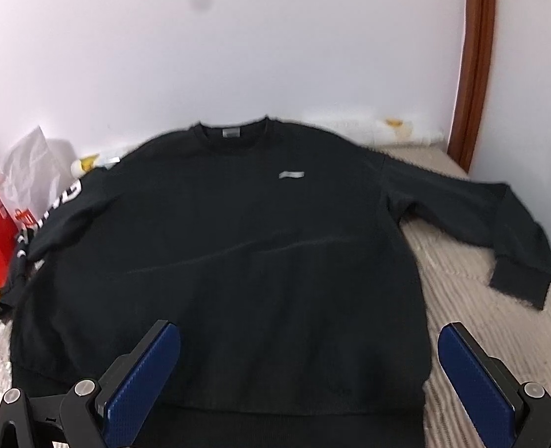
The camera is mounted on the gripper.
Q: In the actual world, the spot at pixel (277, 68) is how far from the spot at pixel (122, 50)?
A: 38.2 centimetres
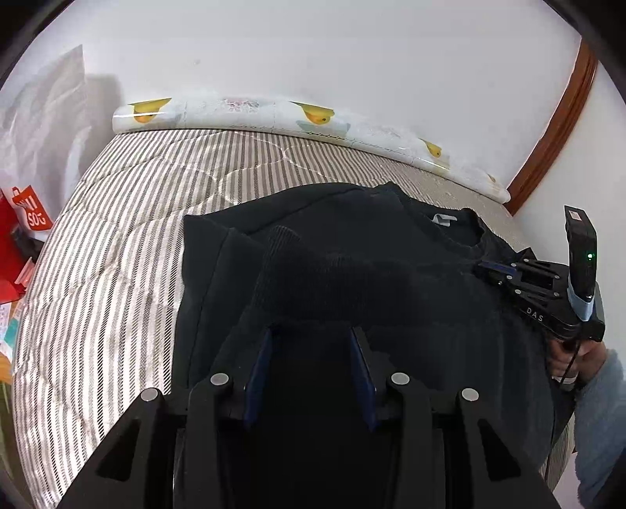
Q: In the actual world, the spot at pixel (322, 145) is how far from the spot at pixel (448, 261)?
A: 23.8 centimetres
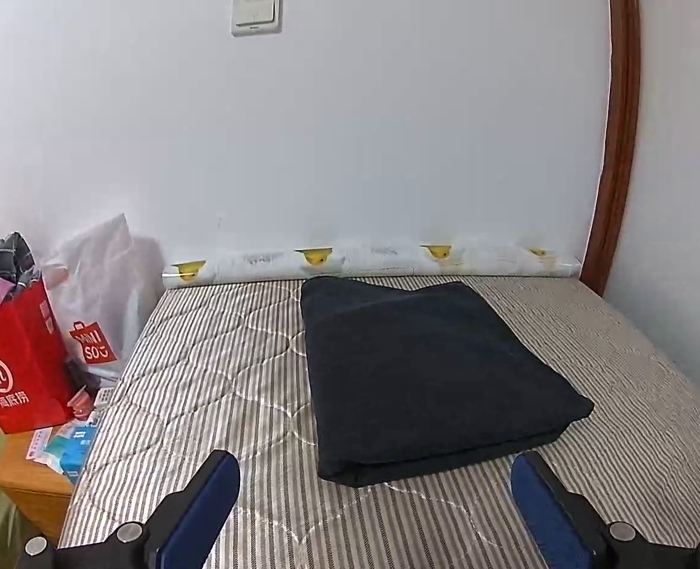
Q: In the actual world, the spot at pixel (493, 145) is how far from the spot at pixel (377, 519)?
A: 68.1 centimetres
